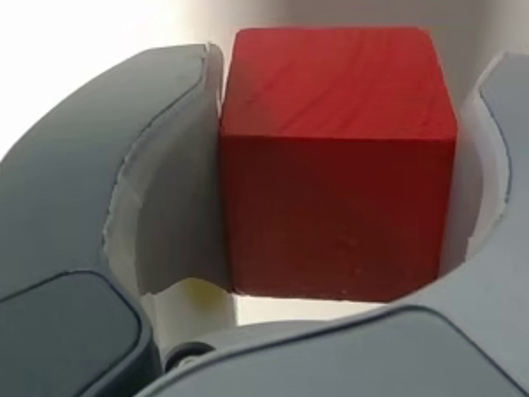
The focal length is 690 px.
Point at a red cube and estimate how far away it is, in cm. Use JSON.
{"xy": [336, 141], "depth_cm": 10.9}
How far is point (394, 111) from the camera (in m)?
0.11
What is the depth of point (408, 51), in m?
0.13
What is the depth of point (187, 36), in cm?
19.8
